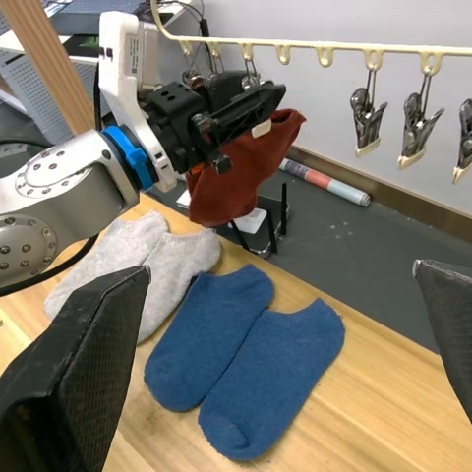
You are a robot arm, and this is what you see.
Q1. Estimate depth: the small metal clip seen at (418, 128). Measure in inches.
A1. 10.3 inches

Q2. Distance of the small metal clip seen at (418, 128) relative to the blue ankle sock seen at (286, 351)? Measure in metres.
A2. 0.227 metres

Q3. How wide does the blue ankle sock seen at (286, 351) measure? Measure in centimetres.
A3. 7.4 centimetres

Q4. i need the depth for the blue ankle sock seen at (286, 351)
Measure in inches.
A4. 14.5 inches

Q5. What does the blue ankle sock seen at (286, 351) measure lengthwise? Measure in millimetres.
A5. 168 millimetres

